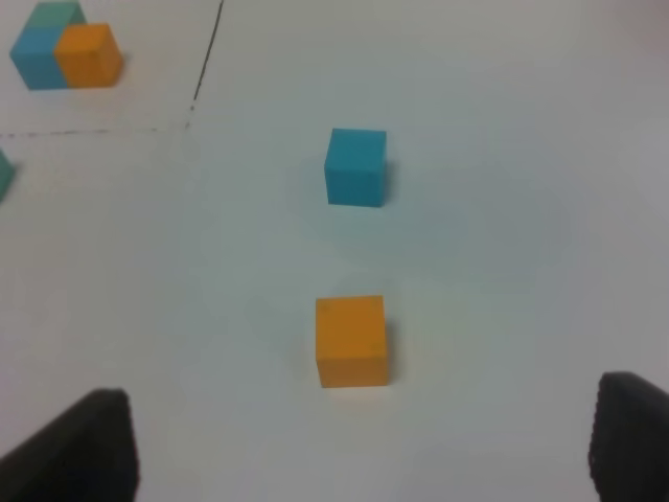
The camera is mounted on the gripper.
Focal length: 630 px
Operator: Compute the distance along the gripper's forward axis from the finger tips to the loose orange cube at pixel (352, 339). Report lengths in inches. No need to be exact.
Robot: Roughly 8 in ahead of the tips.
Operator: Compute the distance along the gripper's forward axis from the finger tips to the loose blue cube at pixel (355, 166). Report lengths in inches. No need to be exact.
Robot: Roughly 13 in ahead of the tips.
Operator: Gripper aimed at the loose blue cube at pixel (355, 166), within 1 in? Return a boolean.
Robot: false
Operator: Looking at this frame, should the TCP go left to align with the loose orange cube at pixel (352, 339)? Return a boolean.
Robot: false
